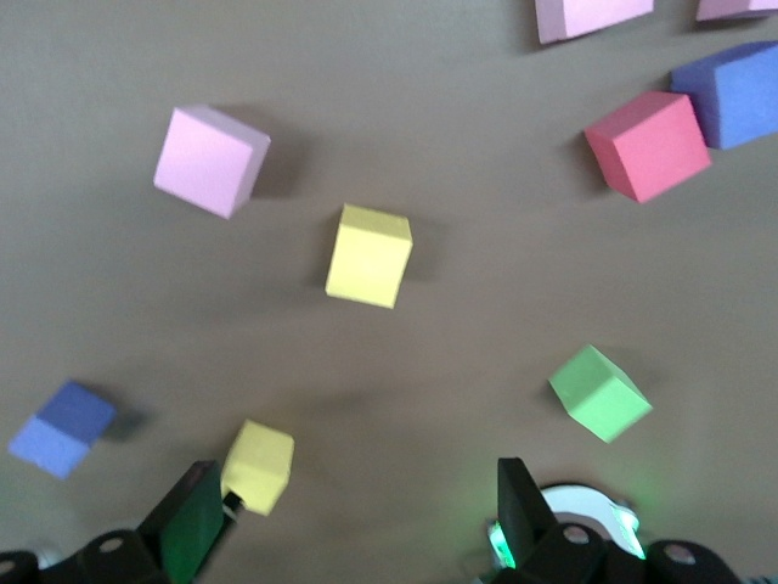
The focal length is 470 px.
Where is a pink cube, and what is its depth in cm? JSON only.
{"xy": [563, 18], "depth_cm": 32.2}
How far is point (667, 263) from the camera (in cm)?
46.1
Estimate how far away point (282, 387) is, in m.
0.514
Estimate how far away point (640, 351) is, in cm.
50.5
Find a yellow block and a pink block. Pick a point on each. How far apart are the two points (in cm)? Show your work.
Yellow block: at (373, 242), depth: about 38.1 cm
Pink block: at (212, 157), depth: about 34.4 cm
Offset in the image plane: about 13.1 cm
Depth offset = 38.1 - 34.4 = 3.7 cm
Straight-line distance = sqrt(offset in the image plane^2 + depth offset^2) = sqrt(13.1^2 + 3.7^2) = 13.6 cm
